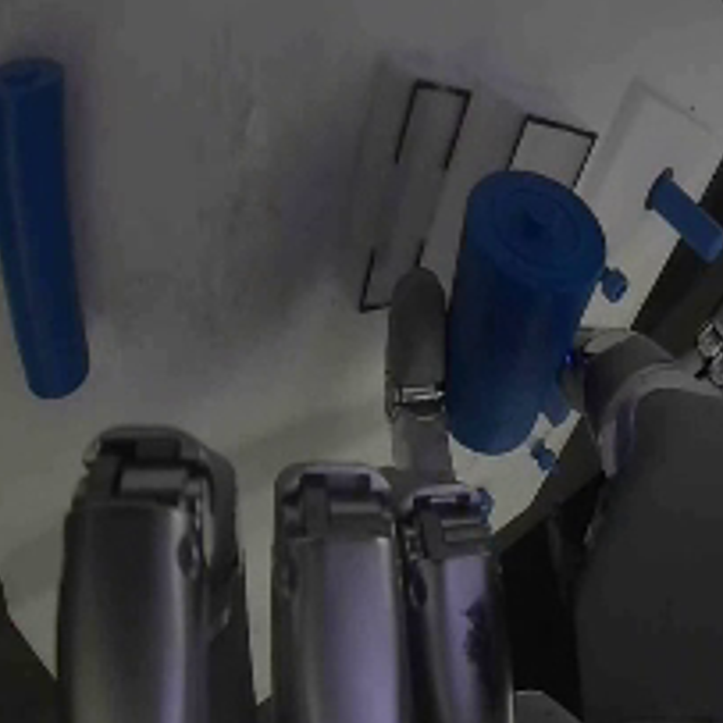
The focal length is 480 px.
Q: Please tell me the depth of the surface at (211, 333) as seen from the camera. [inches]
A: Around 5.1 inches
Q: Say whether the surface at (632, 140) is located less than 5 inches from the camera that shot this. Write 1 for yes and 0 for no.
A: 0
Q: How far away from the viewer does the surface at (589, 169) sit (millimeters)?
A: Around 179 millimeters
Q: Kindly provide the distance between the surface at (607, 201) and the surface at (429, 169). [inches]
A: Around 4.5 inches
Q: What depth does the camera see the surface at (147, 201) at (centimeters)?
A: Around 10.1 centimeters
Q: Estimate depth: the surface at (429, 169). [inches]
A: Around 4.9 inches
